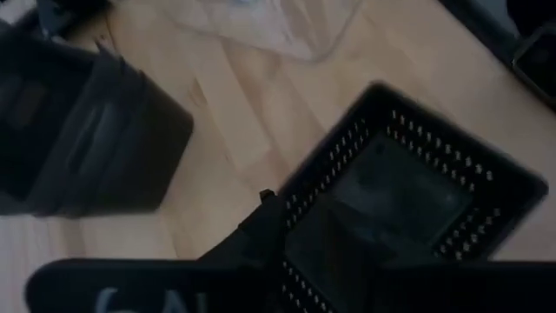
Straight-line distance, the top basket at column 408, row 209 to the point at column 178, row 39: 0.328 m.
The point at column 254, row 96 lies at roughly 0.297 m from the camera.
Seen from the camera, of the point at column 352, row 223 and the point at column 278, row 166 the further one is the point at column 278, row 166.
